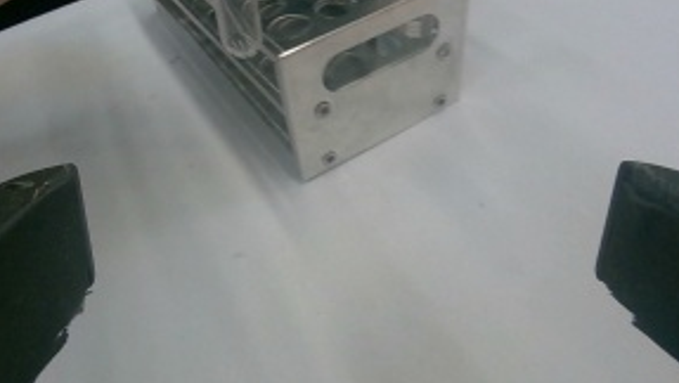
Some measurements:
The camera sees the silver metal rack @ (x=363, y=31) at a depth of 22 cm.
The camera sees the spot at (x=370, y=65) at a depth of 24 cm.
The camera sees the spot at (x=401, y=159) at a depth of 26 cm.
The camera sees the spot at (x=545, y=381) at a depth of 18 cm.
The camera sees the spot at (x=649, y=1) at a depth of 33 cm.
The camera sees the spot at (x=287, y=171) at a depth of 27 cm.
